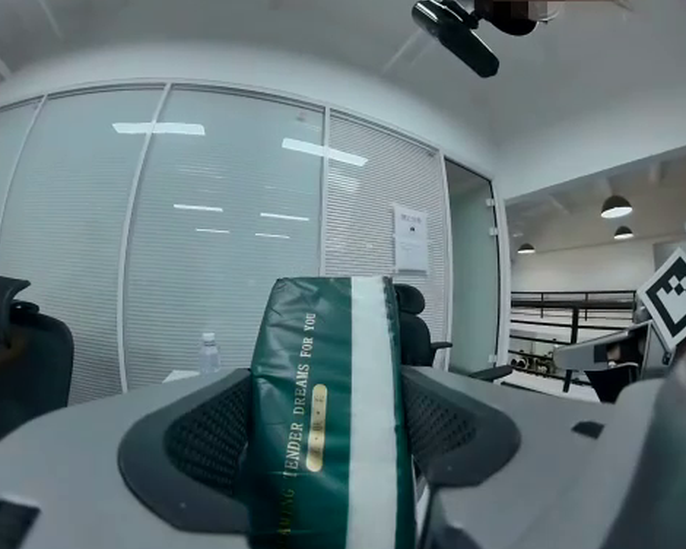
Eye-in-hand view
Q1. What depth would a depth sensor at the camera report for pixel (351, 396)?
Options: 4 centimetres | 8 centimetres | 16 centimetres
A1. 8 centimetres

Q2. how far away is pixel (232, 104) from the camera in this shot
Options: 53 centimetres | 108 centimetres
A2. 108 centimetres

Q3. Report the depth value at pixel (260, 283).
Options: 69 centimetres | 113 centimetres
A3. 113 centimetres

